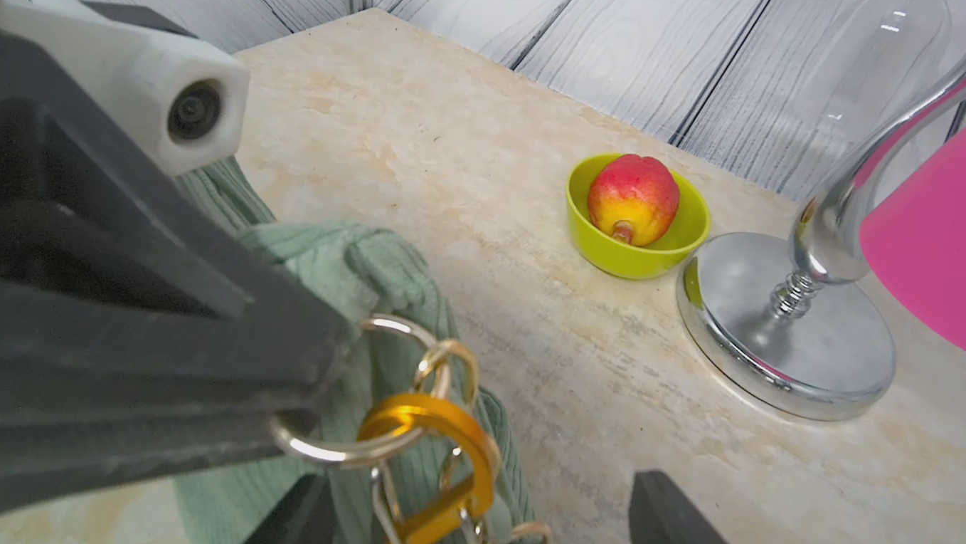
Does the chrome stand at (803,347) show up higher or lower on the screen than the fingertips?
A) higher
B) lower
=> A)
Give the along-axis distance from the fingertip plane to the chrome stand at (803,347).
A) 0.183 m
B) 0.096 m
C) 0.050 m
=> A)
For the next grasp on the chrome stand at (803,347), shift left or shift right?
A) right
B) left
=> A)
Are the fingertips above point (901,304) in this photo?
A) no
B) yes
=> A)
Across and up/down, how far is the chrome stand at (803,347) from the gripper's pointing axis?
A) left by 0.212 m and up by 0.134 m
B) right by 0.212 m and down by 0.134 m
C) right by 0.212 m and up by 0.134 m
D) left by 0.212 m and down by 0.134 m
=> B)
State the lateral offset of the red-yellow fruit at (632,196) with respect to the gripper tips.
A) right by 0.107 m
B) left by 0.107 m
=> A)
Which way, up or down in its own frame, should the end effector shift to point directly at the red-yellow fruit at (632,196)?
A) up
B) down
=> B)
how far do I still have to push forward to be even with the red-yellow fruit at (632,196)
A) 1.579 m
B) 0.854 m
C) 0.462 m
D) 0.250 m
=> D)
